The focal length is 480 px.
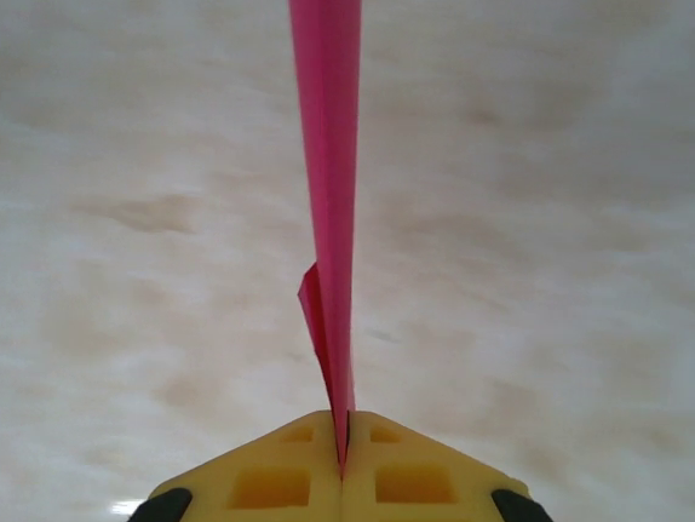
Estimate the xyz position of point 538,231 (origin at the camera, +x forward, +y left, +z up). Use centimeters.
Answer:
(29.5, -11.7, 1.8)

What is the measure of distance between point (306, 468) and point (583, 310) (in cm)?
26.6

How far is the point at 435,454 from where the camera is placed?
7.3cm

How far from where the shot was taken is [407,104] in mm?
303

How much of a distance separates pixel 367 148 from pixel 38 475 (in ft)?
0.943

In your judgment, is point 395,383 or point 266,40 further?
point 266,40

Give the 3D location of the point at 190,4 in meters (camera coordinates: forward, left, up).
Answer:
(0.313, 0.105, 0.172)

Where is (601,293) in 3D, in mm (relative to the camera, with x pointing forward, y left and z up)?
(290, -154, -20)

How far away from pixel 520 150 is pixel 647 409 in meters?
0.173

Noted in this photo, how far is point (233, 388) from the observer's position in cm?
29.0

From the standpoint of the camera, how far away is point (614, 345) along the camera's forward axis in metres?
0.287

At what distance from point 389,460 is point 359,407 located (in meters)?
0.225

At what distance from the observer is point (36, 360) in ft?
0.966

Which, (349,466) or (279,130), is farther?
(279,130)

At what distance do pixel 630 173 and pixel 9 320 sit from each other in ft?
1.320

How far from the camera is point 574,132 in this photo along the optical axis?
29.9 cm

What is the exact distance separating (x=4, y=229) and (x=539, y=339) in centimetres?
34.6

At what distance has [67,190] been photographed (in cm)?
30.4

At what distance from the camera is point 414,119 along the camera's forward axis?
302 millimetres

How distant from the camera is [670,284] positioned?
0.290 meters

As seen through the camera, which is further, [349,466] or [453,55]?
[453,55]
